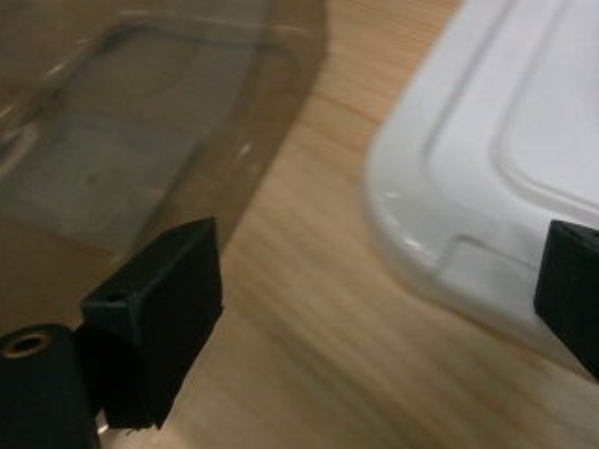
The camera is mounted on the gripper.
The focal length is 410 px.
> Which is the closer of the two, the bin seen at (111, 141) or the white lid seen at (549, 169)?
The white lid.
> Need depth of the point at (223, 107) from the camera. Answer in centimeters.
16.9 centimeters.
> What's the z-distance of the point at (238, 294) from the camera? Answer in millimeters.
125 millimeters.
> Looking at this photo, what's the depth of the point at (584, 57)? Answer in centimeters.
14.2 centimeters.
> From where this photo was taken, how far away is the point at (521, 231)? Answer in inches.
4.3 inches.
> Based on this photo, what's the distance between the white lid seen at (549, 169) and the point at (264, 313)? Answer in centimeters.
9.7 centimeters.
